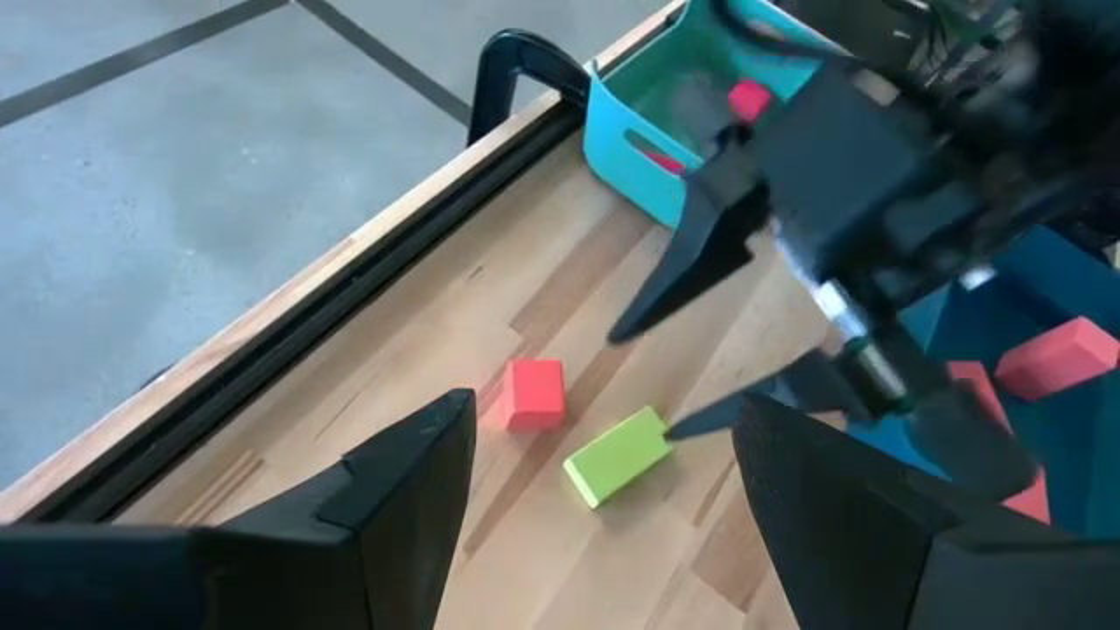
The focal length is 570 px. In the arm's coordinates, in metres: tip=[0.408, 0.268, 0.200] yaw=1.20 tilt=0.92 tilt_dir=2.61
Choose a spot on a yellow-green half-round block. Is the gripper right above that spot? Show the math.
Yellow-green half-round block: at (632, 447)
Where the gripper would land: (500, 574)
Error right in the image ≈ 0.068 m
Error up in the image ≈ 0.065 m
Image right, in the arm's axes = (cos(yaw), sin(yaw)) = (cos(1.20), sin(1.20)) = (0.362, 0.932)
Image up, in the arm's axes = (-sin(yaw), cos(yaw)) = (-0.932, 0.362)
Move = error right × image right + error up × image up = 0.068 × (0.362, 0.932) + 0.065 × (-0.932, 0.362) = (-0.036, 0.087) m
Goal = tip + move = (0.408, 0.268) + (-0.036, 0.087) = (0.372, 0.355) m
Distance to move = √((-0.036)² + 0.087²) = 0.094 m
Lined up (within 0.02 m)? 0.094 ≥ 0.02, so no
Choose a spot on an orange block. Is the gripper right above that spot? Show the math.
Orange block: at (1071, 352)
Where the gripper would land: (500, 574)
Error right in the image ≈ 0.366 m
Error up in the image ≈ 0.136 m
Image right, in the arm's axes = (cos(yaw), sin(yaw)) = (cos(1.20), sin(1.20)) = (0.362, 0.932)
Image up, in the arm's axes = (-sin(yaw), cos(yaw)) = (-0.932, 0.362)
Move = error right × image right + error up × image up = 0.366 × (0.362, 0.932) + 0.136 × (-0.932, 0.362) = (0.006, 0.390) m
Goal = tip + move = (0.408, 0.268) + (0.006, 0.390) = (0.414, 0.658) m
Distance to move = √(0.006² + 0.390²) = 0.390 m
Lined up (within 0.02 m)? 0.390 ≥ 0.02, so no
